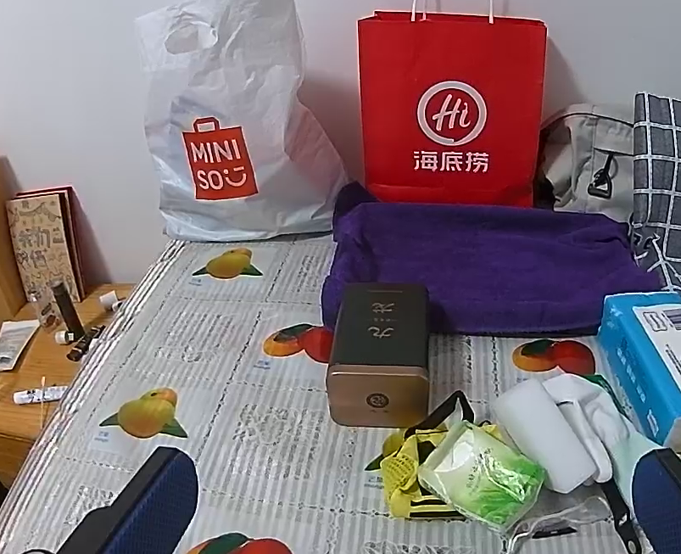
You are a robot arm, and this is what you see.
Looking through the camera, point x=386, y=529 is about 13 in away.
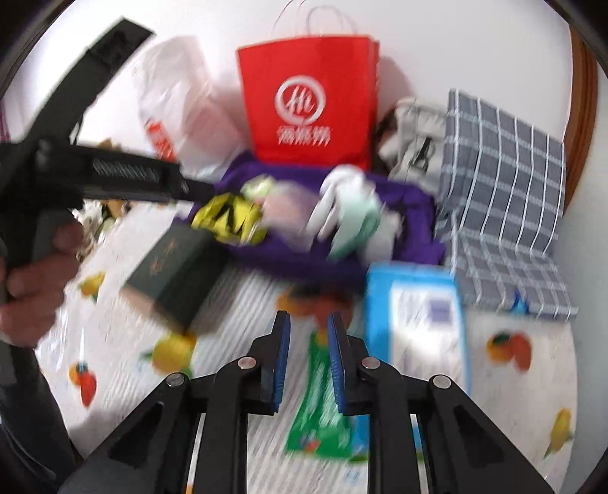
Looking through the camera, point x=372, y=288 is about 8 in away.
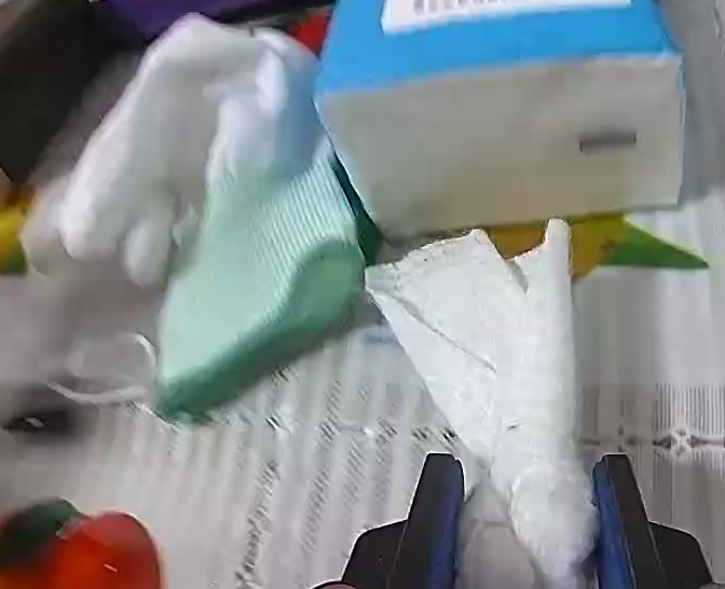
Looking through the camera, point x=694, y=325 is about 6 in away.
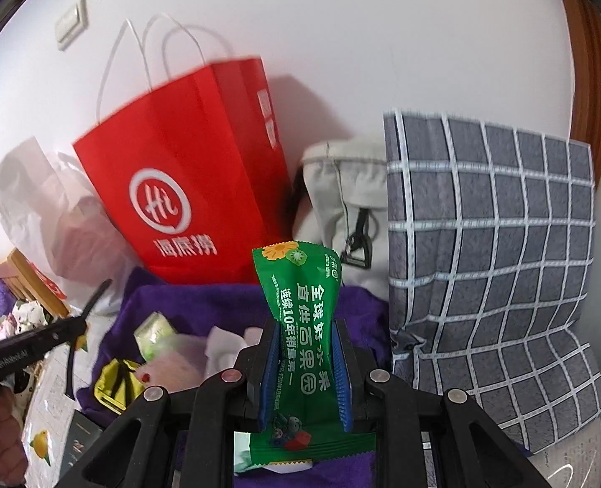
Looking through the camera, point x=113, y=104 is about 11 in away.
